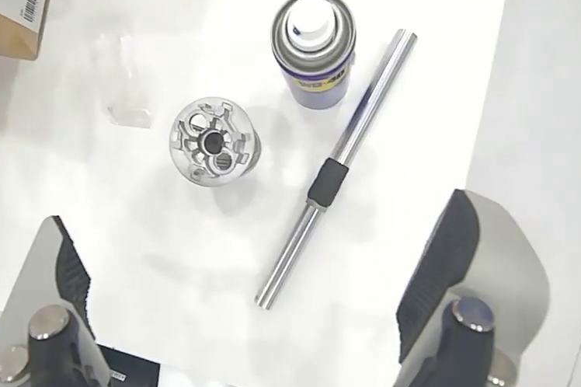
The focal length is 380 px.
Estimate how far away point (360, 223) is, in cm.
28.5
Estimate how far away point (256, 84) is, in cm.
29.6
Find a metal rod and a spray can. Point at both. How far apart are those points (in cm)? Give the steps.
Metal rod: at (346, 148), depth ≈ 28.0 cm
Spray can: at (312, 28), depth ≈ 17.2 cm
Gap across the image ≈ 6.0 cm
Depth gap = 28.0 - 17.2 = 10.8 cm
Total distance = sqrt(gap across the image^2 + depth gap^2) = sqrt(6.0^2 + 10.8^2) = 12.4 cm
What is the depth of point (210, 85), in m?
0.303
